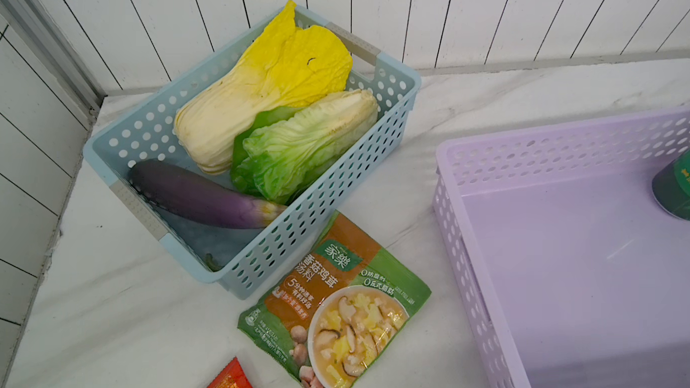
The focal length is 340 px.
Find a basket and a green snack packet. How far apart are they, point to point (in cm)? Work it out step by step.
Basket: at (634, 311), depth ≈ 32.6 cm
Green snack packet: at (329, 317), depth ≈ 32.1 cm
Gap in the image plane ≈ 29.3 cm
Depth gap = 32.6 - 32.1 = 0.5 cm
Straight-line distance = sqrt(gap in the image plane^2 + depth gap^2) = sqrt(29.3^2 + 0.5^2) = 29.3 cm
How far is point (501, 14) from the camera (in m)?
0.45
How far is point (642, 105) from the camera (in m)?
0.44
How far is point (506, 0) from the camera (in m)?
0.43
